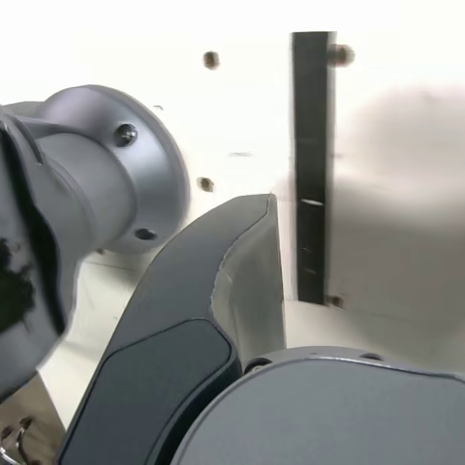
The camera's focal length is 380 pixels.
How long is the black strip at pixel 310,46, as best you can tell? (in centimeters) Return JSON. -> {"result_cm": 14.8}
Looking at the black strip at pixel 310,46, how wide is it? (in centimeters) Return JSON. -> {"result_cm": 1.6}
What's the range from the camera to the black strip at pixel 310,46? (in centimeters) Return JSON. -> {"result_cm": 16.7}
